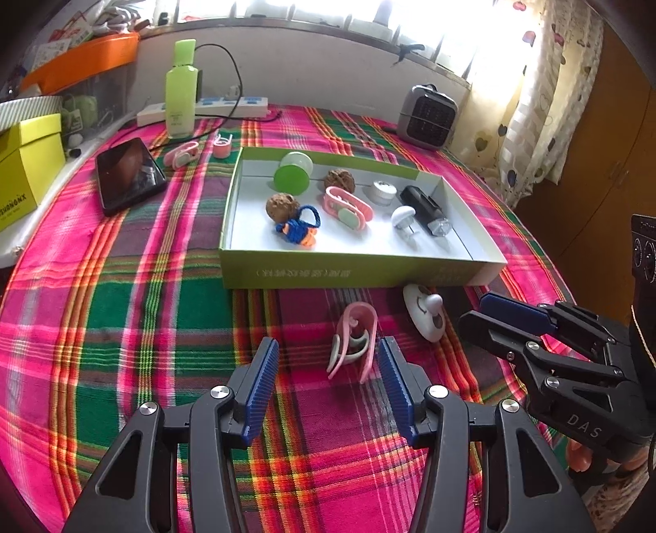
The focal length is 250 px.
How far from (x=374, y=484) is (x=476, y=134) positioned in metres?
0.866

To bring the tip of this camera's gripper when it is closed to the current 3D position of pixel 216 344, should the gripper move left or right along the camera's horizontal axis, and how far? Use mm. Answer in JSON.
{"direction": "left", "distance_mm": 65}

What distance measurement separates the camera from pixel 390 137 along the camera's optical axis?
1.481ft

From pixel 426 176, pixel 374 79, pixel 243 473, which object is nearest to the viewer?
pixel 243 473

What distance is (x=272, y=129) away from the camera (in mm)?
342

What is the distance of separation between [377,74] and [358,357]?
698mm

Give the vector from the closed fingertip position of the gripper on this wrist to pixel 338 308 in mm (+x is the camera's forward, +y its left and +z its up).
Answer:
(38, -7, 15)

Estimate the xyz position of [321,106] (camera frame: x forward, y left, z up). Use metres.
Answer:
(0.550, 0.017, 0.451)

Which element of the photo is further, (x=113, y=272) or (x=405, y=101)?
(x=405, y=101)

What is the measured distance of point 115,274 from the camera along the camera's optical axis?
0.452 feet

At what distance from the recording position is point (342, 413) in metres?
0.125

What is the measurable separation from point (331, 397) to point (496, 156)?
35.36 inches

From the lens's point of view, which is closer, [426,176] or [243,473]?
[243,473]

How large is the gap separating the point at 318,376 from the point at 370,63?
0.708 m

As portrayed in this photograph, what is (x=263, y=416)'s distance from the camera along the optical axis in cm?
8.2

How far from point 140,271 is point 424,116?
1.729ft

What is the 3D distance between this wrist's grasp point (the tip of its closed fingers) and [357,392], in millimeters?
35

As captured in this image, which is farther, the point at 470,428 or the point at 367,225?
the point at 367,225

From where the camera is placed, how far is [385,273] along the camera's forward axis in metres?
0.170

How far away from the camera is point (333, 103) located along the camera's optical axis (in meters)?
0.551

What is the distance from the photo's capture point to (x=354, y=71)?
0.484 m

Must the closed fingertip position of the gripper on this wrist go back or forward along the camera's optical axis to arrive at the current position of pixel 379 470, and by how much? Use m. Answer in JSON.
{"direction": "back", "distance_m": 0.024}

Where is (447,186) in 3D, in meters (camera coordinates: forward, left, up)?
(0.271, -0.146, 0.113)

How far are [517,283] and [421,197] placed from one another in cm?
15.8

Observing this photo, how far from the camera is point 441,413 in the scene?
6.5 cm

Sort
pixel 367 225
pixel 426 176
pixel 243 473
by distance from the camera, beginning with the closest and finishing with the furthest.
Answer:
pixel 243 473 → pixel 367 225 → pixel 426 176

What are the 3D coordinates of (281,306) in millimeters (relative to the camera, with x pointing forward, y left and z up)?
(159, 30, -18)
